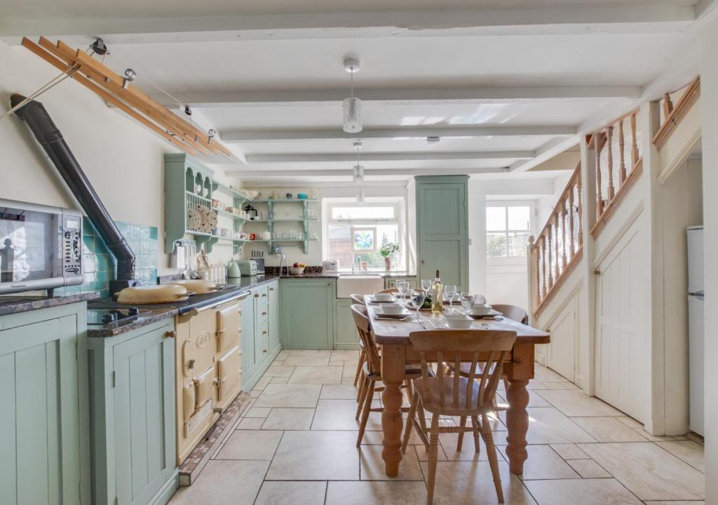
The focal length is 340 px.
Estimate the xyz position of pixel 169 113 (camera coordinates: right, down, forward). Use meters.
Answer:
(-1.09, -0.80, 1.95)

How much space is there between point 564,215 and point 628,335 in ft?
4.43

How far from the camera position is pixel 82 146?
2.07 m

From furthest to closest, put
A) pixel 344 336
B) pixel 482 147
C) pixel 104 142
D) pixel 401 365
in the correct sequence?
1. pixel 344 336
2. pixel 482 147
3. pixel 104 142
4. pixel 401 365

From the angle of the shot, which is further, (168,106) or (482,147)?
(482,147)

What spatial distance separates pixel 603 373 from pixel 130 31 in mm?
3989

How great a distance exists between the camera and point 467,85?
2.34m

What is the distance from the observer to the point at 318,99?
2.35 meters

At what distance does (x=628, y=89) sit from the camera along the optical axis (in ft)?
7.82

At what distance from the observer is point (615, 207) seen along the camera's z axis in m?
2.78

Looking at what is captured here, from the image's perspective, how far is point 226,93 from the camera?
7.76ft

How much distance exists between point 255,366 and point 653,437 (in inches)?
125

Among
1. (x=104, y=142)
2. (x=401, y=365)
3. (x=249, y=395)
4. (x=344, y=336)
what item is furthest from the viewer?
(x=344, y=336)

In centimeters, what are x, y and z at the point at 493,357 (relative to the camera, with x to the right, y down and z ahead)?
(73, 57, 184)

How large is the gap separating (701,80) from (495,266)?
4.04 meters

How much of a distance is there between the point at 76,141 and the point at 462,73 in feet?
7.93

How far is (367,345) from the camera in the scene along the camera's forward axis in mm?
2258

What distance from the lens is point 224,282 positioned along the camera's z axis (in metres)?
3.70

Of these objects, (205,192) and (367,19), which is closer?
(367,19)

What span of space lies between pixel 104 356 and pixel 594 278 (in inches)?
139

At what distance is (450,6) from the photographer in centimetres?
158

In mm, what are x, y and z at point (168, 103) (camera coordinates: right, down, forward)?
(-1358, -1063, 2414)

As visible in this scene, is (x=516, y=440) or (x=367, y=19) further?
(x=516, y=440)
